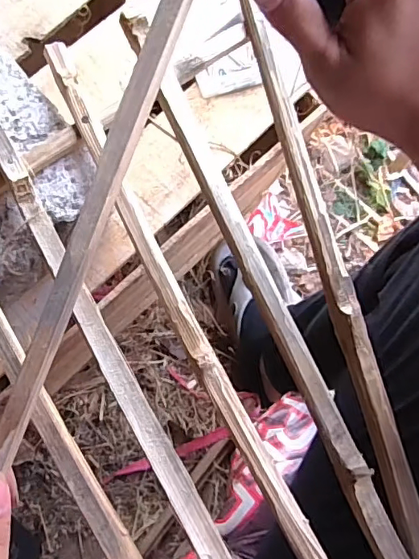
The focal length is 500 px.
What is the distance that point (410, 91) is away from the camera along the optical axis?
10.68 inches

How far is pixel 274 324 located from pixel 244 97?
0.927ft

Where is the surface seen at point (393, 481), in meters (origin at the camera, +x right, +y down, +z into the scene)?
(0.124, 0.144, 0.382)

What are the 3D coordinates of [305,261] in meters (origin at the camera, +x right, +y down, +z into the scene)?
(0.154, -0.029, 0.921)

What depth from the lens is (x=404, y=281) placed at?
427mm

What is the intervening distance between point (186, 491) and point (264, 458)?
0.067 m

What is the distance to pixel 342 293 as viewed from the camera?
1.315 ft

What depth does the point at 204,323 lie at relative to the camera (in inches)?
33.13

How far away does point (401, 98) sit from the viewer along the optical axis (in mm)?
273

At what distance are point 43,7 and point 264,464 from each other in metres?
0.515

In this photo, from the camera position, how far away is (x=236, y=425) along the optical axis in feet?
1.158

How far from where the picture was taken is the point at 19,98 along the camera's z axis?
0.407 metres

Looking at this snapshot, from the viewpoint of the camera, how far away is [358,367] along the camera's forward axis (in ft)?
1.296

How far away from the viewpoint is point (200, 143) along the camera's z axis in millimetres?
407

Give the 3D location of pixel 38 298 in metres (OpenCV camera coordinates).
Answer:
(-0.168, 0.019, 0.458)
